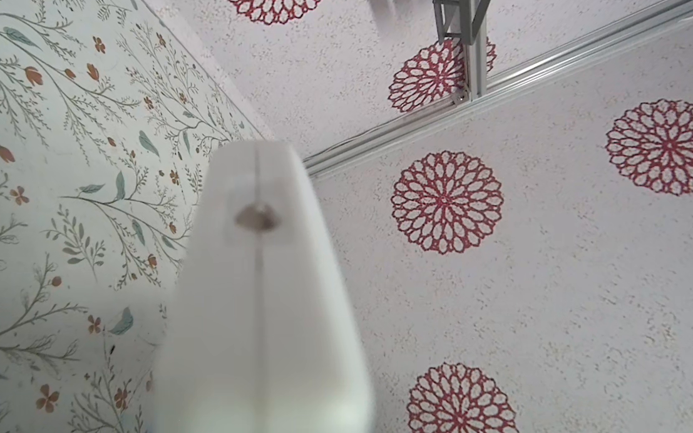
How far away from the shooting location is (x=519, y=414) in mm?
776

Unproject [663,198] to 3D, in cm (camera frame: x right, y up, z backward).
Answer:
(50.4, 3.3, -81.6)

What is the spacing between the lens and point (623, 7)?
0.855m

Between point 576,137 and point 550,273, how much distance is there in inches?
9.72

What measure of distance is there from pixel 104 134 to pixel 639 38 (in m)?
0.959

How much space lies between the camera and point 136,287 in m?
0.312

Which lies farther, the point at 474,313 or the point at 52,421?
the point at 474,313

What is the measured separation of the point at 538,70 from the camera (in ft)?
2.989

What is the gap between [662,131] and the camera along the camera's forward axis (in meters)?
0.843

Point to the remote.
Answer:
(258, 336)

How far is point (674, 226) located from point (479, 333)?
1.109ft

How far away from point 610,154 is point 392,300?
0.454 m

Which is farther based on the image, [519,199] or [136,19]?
[519,199]

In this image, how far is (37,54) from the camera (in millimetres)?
276

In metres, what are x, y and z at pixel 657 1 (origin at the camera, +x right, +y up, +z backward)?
(0.540, 0.363, -0.864)

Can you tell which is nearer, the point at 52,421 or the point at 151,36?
the point at 52,421

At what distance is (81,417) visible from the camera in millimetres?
231

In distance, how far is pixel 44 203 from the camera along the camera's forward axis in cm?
24.4
